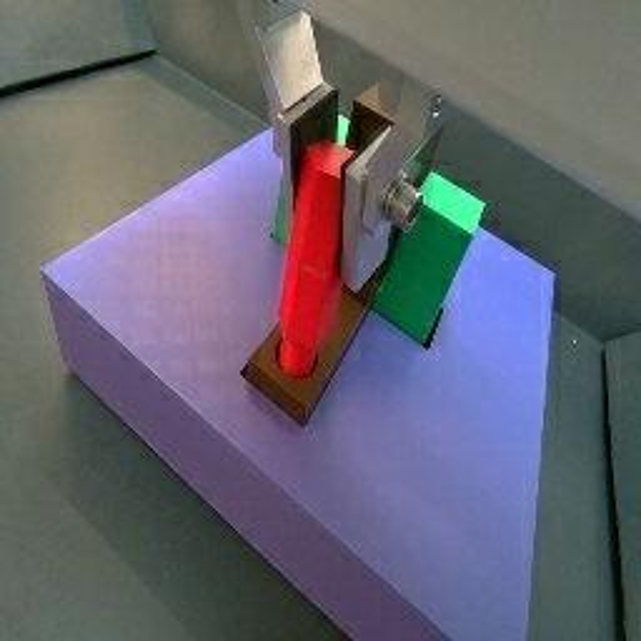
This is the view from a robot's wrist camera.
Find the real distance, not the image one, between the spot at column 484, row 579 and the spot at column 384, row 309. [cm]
10.6 cm

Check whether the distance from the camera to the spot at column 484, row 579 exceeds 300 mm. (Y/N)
N

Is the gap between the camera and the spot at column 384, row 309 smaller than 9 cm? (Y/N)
N

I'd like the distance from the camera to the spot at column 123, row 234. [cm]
20.4 cm

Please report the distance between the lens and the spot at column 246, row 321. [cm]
19.1 cm

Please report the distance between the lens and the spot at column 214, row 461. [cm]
16.7 cm

